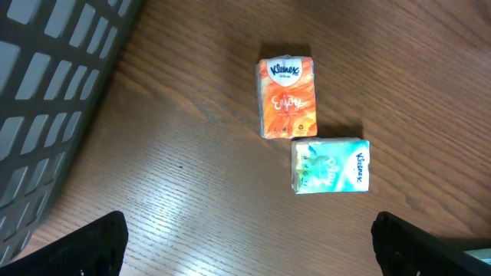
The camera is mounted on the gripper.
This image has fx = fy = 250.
**Advance the TCP 300 mm along its approach direction: would it remain short of the pale green packet? Answer yes or no.**
No.

**If I wanted my jaws lined up with the pale green packet, how far would I slide sideways (mm)?**
That's 79 mm right.

**find the forward offset of the orange Kleenex pack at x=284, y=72 from the fingertips along the gripper's axis
In mm, please.**
162 mm more.

**In the photo, does the orange Kleenex pack appear to the left of the hand? Answer yes or no.**
No.

